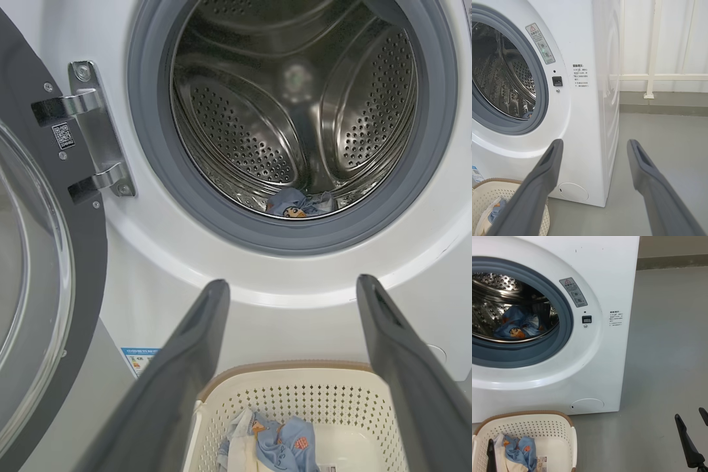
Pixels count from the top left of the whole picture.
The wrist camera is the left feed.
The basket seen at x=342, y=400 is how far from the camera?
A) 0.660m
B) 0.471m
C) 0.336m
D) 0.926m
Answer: B)
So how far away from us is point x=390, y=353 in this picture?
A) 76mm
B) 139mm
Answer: A)
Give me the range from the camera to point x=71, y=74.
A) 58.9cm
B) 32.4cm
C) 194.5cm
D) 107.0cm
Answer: B)
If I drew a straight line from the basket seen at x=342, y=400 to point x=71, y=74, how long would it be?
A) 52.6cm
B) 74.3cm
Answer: A)
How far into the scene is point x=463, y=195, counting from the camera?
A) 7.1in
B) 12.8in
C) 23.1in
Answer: B)
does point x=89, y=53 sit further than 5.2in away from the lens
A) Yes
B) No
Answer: A)
